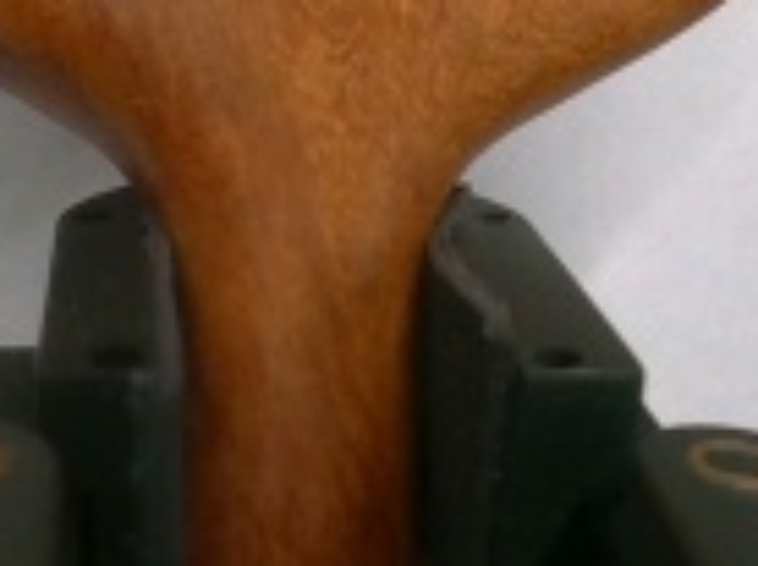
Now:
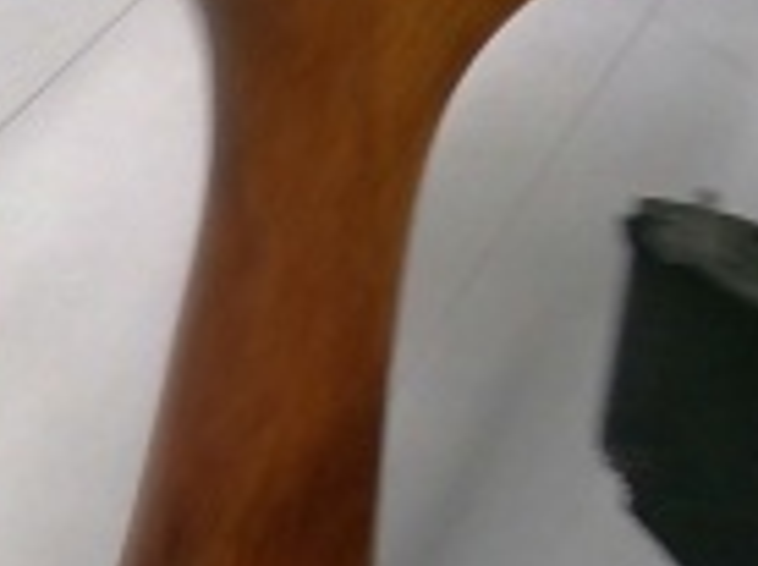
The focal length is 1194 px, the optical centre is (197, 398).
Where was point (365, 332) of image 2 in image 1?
moved
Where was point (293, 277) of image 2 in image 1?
moved
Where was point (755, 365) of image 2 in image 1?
on the gripper
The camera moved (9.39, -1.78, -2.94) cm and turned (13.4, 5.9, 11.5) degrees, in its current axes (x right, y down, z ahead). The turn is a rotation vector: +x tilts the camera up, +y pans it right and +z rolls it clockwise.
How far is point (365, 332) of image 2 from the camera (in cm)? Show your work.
Same point in image 1: it moved, so can't triangulate
Estimated depth ≈ 10.2 cm
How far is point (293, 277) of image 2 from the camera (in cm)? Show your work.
Same point in image 1: it moved, so can't triangulate
Estimated depth ≈ 10.1 cm
